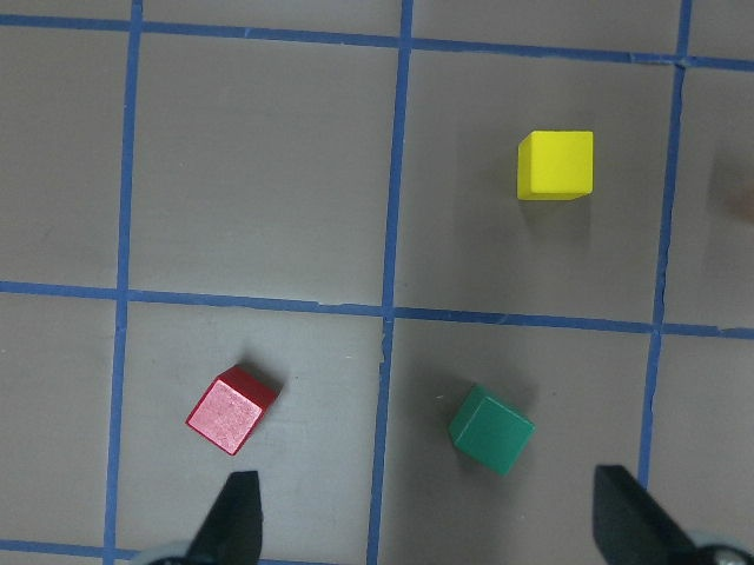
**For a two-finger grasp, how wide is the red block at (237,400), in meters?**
0.049

